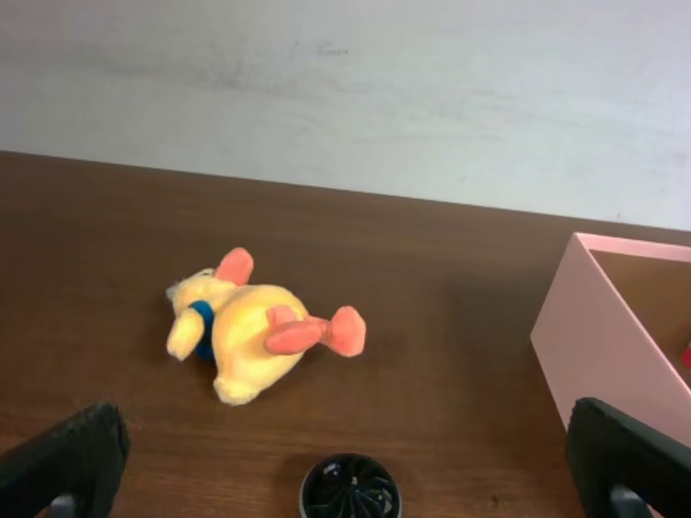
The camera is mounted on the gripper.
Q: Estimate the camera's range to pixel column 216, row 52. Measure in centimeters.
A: 54.0 centimeters.
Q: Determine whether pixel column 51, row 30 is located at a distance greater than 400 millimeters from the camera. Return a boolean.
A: True
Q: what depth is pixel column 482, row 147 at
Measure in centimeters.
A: 58.6 centimeters.
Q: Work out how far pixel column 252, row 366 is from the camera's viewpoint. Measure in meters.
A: 0.295 meters.
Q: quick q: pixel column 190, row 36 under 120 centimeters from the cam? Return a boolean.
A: True
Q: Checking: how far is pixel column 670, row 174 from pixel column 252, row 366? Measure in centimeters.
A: 58.8 centimeters.
